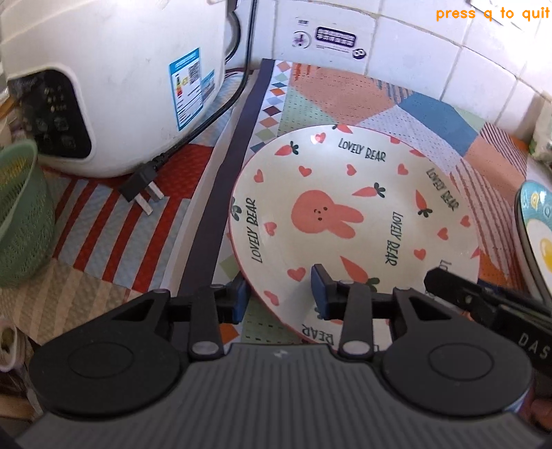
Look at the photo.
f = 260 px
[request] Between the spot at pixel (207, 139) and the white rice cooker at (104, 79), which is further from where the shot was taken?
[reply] spot at pixel (207, 139)
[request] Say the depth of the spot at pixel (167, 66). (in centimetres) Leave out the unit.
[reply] 16.2
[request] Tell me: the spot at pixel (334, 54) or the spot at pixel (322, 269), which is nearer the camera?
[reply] spot at pixel (322, 269)
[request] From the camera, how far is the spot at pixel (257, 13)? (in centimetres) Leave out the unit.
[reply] 30.2
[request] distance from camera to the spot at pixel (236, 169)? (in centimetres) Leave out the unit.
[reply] 23.3
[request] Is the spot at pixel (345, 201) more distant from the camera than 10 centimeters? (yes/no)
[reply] Yes
